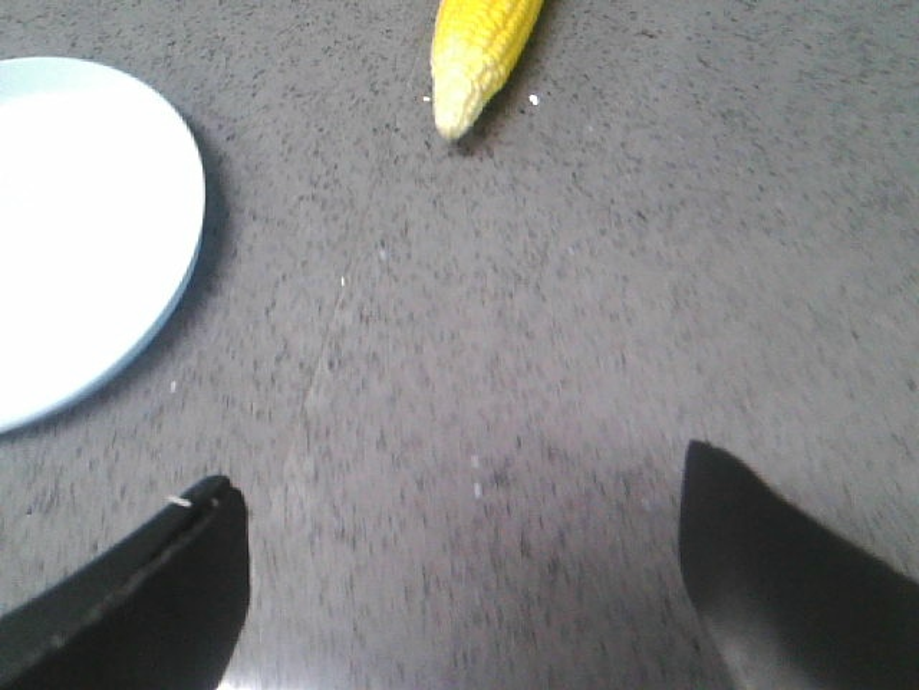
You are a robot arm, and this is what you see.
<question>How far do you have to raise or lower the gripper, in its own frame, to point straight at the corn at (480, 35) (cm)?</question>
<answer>up 8.2</answer>
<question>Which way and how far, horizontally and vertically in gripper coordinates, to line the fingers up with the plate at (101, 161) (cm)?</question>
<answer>left 17.2; up 2.6</answer>
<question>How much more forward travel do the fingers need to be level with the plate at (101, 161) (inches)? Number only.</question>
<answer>9.6</answer>
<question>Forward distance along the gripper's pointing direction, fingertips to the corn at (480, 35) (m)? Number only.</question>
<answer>0.246</answer>
